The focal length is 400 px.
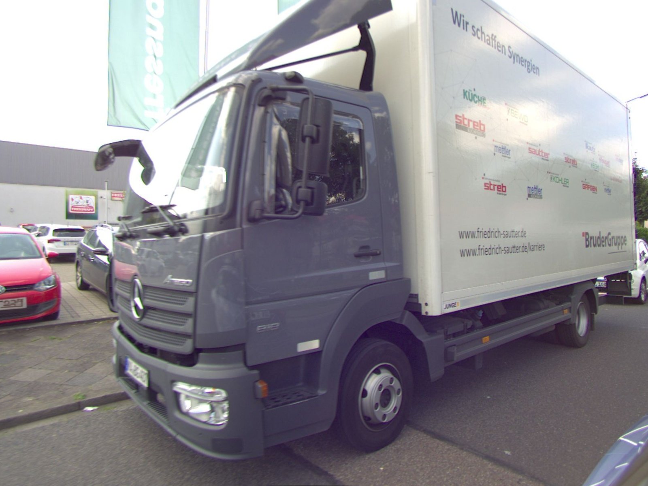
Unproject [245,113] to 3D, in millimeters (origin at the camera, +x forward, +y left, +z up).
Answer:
(2246, 445, 702)

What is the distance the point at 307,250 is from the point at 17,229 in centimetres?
686

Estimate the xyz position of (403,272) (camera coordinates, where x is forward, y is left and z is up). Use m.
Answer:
(3.29, -0.65, -0.23)

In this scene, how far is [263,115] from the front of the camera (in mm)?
2313

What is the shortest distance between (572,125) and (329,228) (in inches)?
160

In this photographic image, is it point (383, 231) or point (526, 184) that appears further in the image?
point (526, 184)

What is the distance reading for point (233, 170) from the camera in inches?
87.5

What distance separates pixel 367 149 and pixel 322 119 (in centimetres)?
64

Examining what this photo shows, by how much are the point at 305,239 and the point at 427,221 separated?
1.15 m

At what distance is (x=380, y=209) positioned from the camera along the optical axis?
2926 millimetres

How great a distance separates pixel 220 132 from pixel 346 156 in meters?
1.04

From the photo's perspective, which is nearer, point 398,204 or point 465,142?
point 398,204

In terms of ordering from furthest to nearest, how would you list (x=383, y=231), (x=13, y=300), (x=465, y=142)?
(x=13, y=300) > (x=465, y=142) > (x=383, y=231)

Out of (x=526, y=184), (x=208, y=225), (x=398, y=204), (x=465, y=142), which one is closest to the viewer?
(x=208, y=225)

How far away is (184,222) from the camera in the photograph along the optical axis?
2.30m

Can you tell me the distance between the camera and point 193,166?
13.8ft

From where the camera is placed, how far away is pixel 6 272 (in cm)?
561

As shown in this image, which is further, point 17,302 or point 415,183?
point 17,302

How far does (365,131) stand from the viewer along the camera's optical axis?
2890 mm

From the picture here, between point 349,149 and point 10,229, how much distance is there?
672 centimetres

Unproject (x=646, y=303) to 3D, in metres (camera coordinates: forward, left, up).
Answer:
(9.26, -7.20, -1.30)

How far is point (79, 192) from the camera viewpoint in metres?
54.5

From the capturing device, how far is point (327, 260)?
2.53m
